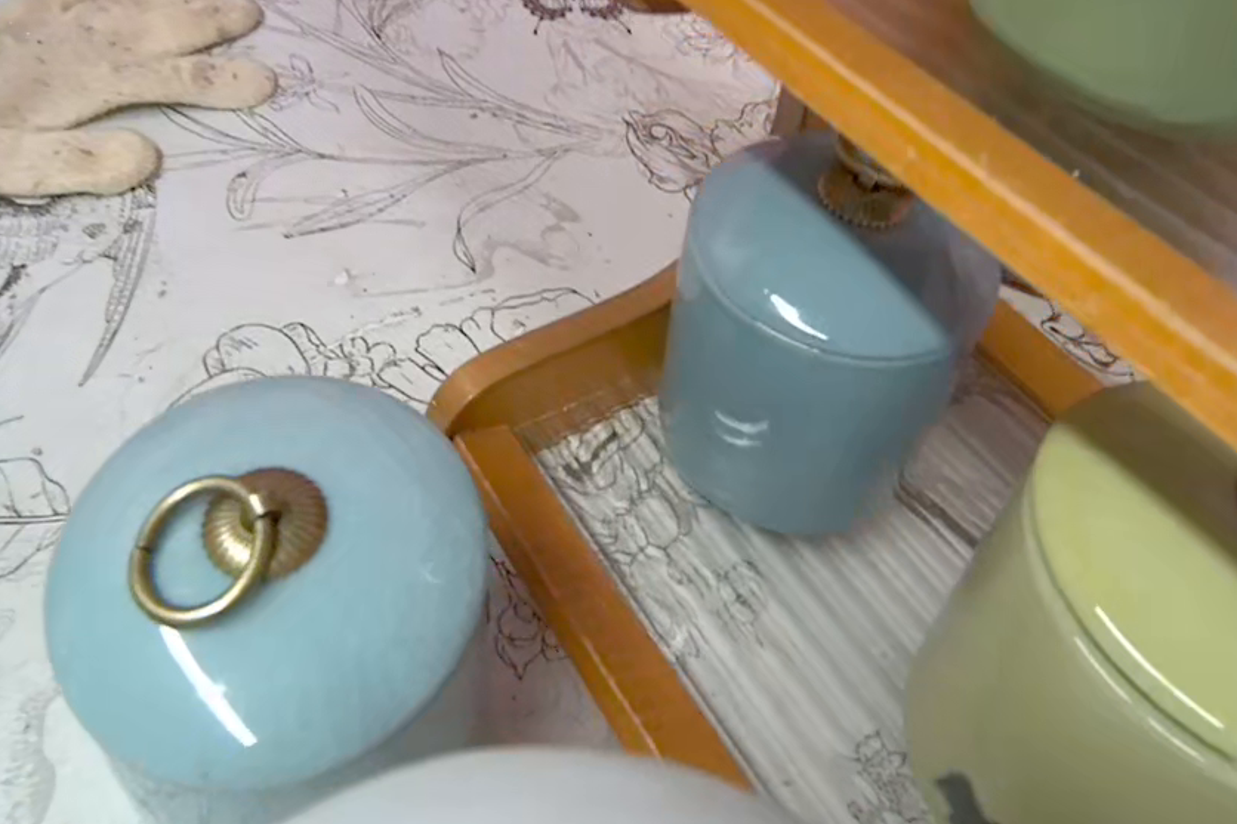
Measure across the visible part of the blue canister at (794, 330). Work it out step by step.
True size ≈ 7.1 cm
Endpoints: (681, 260), (934, 418)
Size in the image = √((934 − 681)² + (418 − 260)²) = 298 px
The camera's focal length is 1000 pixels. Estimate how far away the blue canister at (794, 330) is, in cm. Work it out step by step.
Distance from the camera = focal length × true size ÷ size in the image = 1000 × 7.1 ÷ 298 = 23.8 cm
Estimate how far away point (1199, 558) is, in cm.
17.0
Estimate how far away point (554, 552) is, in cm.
27.7
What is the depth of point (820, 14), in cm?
18.2
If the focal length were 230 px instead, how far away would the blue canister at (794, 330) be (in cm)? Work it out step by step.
Distance from the camera = focal length × true size ÷ size in the image = 230 × 7.1 ÷ 298 = 5.5 cm
